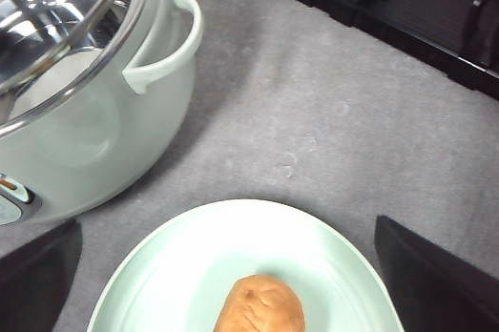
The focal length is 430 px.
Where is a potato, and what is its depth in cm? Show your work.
Pixel: (258, 321)
Endpoints: (218, 316), (303, 316)
Span in pixels = 303 - 218 = 85 px
Actual span: about 5.0 cm
Distance = focal length * actual span / span in pixels = 430 * 5.0 / 85 = 25.3 cm
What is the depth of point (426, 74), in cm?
36.8
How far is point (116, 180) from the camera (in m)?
0.316
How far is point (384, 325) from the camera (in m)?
0.268
